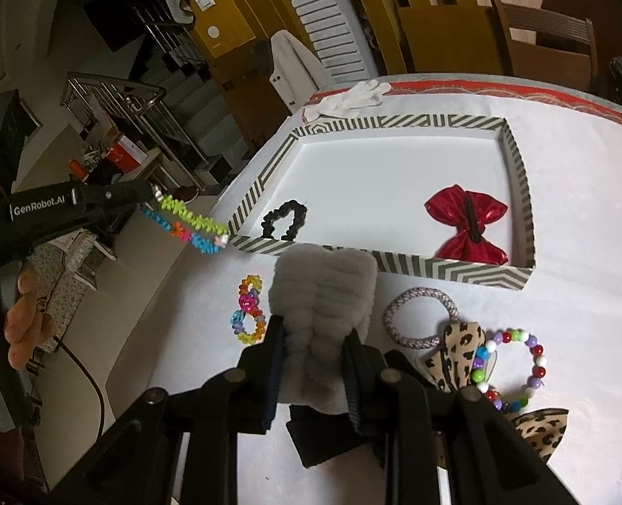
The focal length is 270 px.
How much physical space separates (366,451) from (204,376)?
0.603 feet

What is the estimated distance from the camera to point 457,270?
190 mm

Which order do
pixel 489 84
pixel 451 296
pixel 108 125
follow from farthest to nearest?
pixel 108 125 → pixel 489 84 → pixel 451 296

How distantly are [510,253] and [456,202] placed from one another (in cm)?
7.5

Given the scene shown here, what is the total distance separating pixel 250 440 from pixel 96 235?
307.7cm

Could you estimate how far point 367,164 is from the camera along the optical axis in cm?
33.9

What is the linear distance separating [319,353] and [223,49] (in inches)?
52.75

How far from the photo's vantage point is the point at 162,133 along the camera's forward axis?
80.38 inches

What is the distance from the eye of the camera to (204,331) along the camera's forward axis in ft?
0.94

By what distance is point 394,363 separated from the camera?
171 millimetres

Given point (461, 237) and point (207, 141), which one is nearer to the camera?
point (461, 237)

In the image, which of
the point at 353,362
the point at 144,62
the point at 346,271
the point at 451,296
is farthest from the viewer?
the point at 144,62

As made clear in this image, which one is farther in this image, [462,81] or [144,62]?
[144,62]

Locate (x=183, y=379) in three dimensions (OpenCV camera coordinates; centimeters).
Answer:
(-14.6, 14.7, 25.9)

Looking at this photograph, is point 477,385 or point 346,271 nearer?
point 346,271

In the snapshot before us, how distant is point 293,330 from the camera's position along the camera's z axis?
10.9 centimetres

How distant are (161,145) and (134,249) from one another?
106.2cm

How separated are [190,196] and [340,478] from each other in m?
2.48

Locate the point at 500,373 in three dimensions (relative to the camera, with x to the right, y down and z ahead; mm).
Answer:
(144, 90, 150)

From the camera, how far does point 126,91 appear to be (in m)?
1.59

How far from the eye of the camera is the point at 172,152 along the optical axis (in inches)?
76.41

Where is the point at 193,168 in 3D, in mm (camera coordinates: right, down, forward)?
(-1061, -763, 2191)

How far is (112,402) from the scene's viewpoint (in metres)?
0.28
